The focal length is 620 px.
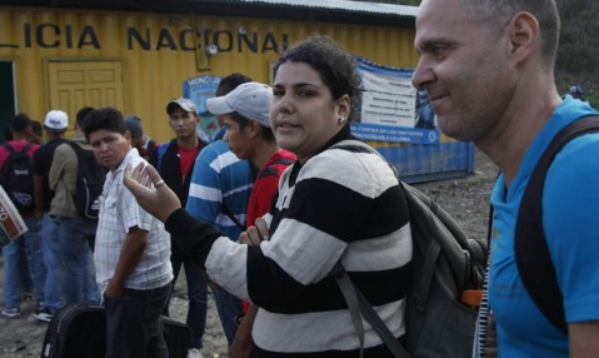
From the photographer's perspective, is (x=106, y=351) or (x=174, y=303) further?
(x=174, y=303)

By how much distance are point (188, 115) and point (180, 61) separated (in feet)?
14.8

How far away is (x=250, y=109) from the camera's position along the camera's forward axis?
287 centimetres

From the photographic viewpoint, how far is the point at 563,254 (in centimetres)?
95

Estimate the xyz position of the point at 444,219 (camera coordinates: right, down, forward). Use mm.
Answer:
(462, 130, 2009)

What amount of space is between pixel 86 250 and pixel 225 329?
268 cm

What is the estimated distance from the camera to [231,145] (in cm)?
298

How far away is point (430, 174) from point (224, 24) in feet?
16.4

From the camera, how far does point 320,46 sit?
6.74 feet

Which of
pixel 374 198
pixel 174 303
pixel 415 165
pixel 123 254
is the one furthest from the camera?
pixel 415 165

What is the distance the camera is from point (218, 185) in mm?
3450

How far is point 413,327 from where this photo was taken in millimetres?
1893

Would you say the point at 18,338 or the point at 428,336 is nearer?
the point at 428,336

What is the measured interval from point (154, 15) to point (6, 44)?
6.74ft

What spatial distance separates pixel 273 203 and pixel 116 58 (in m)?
6.93

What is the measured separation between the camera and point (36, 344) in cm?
519

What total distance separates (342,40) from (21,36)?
5.16 meters

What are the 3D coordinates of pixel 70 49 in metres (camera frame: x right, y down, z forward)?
(-3.10, -1.75, 8.36)

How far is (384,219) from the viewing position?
1796 millimetres

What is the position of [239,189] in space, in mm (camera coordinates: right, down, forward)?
(-334, 59, 3464)

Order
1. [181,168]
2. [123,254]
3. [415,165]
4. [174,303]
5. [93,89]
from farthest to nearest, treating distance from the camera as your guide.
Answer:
[415,165]
[93,89]
[174,303]
[181,168]
[123,254]

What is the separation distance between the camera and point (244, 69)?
386 inches

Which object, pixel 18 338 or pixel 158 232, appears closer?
pixel 158 232
